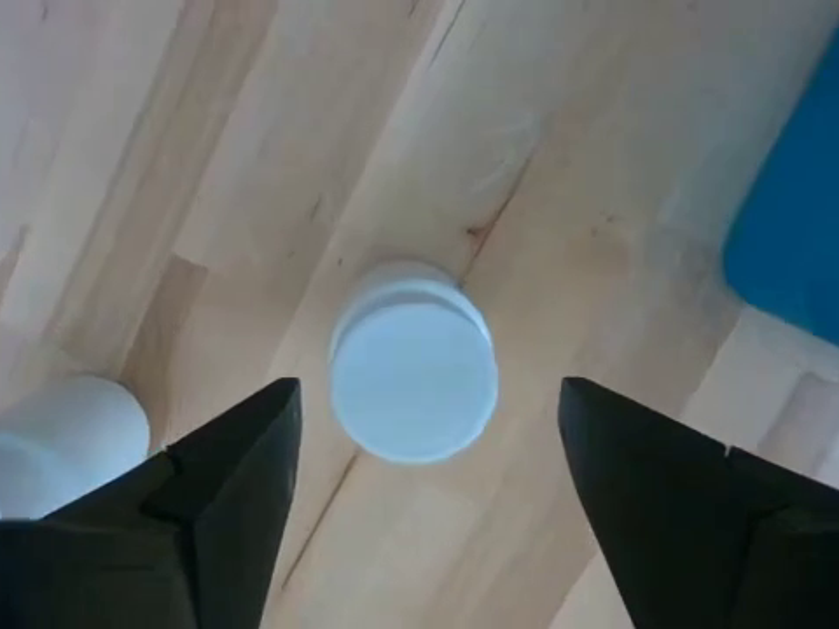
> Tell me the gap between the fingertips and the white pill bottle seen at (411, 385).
0.3 in
